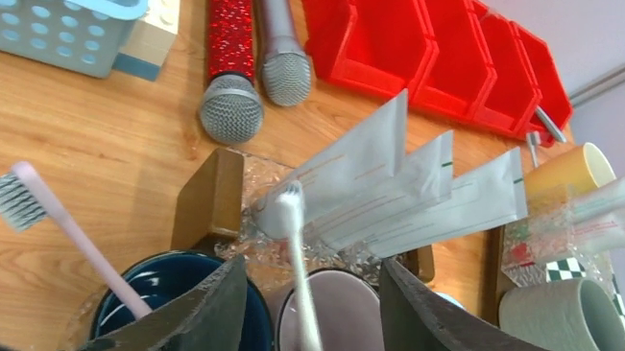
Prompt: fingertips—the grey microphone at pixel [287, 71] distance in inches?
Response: Around 10.5 inches to the grey microphone at pixel [287, 71].

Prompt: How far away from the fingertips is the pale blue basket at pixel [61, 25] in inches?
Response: Around 8.9 inches, I'd say.

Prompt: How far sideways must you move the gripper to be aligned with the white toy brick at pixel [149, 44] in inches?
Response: For the white toy brick at pixel [149, 44]: 4.7 inches to the left.

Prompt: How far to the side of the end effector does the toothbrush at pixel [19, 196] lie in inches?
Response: Roughly 3.8 inches to the left for the toothbrush at pixel [19, 196].

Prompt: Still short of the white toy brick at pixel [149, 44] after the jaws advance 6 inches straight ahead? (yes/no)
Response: Yes.

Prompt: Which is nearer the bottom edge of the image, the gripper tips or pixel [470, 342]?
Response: Pixel [470, 342] is closer to the bottom edge than the gripper tips.

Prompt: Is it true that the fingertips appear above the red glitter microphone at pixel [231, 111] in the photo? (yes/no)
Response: No.

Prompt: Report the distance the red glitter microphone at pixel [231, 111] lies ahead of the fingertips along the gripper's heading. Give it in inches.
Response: Roughly 7.1 inches.

